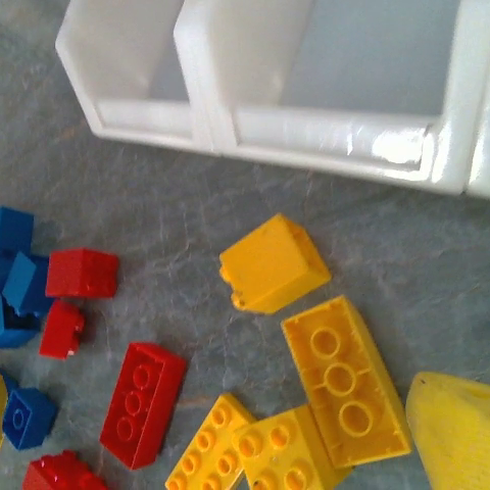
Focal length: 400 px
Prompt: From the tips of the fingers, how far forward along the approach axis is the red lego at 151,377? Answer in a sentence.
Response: The forward offset of the red lego at 151,377 from the gripper's fingertips along the gripper's axis is 10.4 cm.

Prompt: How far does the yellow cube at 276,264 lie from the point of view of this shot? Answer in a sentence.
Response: The yellow cube at 276,264 appears at a camera distance of 18.6 cm.

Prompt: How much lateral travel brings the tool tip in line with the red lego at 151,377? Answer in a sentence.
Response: Lining my fingers up with the red lego at 151,377 takes a sideways move of 3.2 cm to the left.

